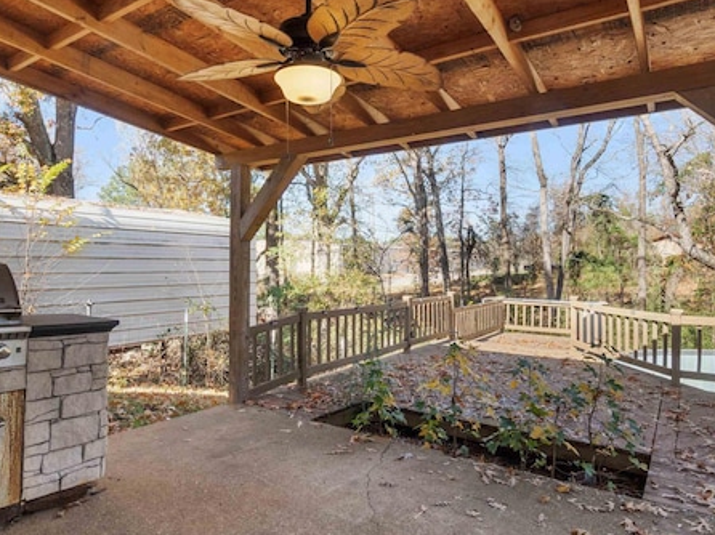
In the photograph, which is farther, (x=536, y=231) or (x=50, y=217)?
(x=536, y=231)

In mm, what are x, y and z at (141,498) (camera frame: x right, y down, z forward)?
(-1323, 1421, 2841)

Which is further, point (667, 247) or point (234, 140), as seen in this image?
point (667, 247)

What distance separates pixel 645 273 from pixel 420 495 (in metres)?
13.3

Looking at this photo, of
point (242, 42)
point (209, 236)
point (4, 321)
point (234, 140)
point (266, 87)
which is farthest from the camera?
point (209, 236)

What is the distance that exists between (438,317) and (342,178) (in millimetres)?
5495

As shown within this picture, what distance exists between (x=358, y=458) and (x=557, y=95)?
3.13m

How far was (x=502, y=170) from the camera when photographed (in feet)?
47.3

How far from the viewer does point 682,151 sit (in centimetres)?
1164

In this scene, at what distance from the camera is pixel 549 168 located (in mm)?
14785

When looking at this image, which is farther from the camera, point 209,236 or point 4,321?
point 209,236

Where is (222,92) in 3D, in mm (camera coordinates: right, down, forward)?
(-1054, -1366, 3589)

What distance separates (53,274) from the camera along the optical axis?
541cm

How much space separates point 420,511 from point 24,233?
516cm

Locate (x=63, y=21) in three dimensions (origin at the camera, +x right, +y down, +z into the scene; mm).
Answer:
(-1884, -1577, 2953)

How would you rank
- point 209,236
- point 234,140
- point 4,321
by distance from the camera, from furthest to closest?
point 209,236 → point 234,140 → point 4,321

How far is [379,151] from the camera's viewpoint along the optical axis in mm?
4863

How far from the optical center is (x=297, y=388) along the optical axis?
5502 mm

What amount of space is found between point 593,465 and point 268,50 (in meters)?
3.77

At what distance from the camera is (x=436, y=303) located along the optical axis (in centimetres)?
871

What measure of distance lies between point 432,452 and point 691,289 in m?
13.6

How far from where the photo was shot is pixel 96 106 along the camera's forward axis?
394cm

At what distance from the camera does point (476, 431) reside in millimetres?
3829
